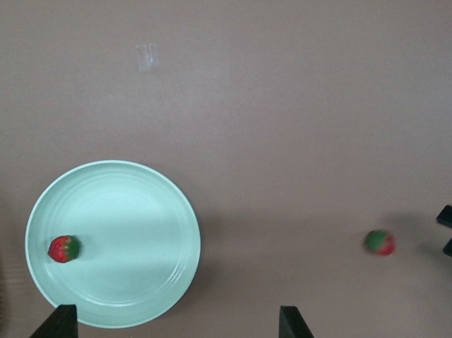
Input: If the robot must push one through a tight opening, which is the riskier choice, the small red strawberry at <66, 246> or the plate at <132, 220>?
Output: the plate
Input: To slide the plate at <132, 220> toward the centre of the photo, which side of it should I push, left or right?
Output: left
Input: To get rid of the small red strawberry at <66, 246> with a single half-width crop, which side should I cut away, right or left?
Output: left
